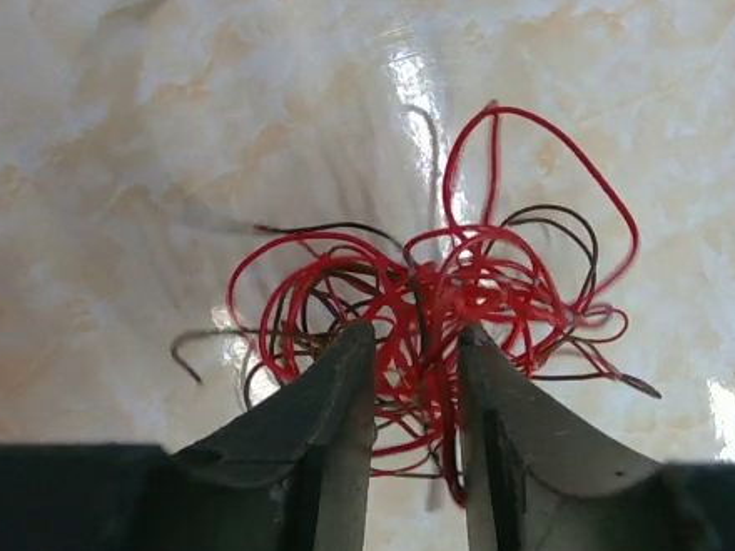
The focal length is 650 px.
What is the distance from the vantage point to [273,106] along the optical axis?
8.94 inches

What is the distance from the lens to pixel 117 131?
0.215 metres

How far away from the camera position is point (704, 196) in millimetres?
287

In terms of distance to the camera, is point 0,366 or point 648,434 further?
point 648,434

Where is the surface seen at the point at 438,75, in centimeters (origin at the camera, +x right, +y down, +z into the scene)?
(2.7, -7.5, 24.1)

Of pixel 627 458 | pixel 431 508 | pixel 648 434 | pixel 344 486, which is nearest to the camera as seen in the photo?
pixel 627 458

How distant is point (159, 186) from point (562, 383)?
7.33 inches

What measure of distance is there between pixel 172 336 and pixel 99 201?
0.172 feet

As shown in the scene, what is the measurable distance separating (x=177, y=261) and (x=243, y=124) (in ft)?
0.172

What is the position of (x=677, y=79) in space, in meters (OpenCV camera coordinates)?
(0.134, -0.085, 0.270)

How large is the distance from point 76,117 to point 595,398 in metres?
0.239

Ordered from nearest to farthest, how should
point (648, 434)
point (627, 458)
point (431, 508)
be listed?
point (627, 458), point (431, 508), point (648, 434)

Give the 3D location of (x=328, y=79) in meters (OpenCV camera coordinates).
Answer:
(-0.014, -0.070, 0.230)

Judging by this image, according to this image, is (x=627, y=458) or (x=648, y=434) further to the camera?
(x=648, y=434)

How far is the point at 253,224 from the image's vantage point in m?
0.234

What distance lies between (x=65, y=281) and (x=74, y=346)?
0.074 ft

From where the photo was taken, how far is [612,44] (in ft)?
0.846

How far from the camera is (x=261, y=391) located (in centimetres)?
24.9

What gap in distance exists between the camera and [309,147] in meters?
0.234

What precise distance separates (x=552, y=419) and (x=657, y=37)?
0.766 feet

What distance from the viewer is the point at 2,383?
223 millimetres

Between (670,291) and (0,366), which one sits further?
(670,291)

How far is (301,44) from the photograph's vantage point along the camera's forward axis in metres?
0.225
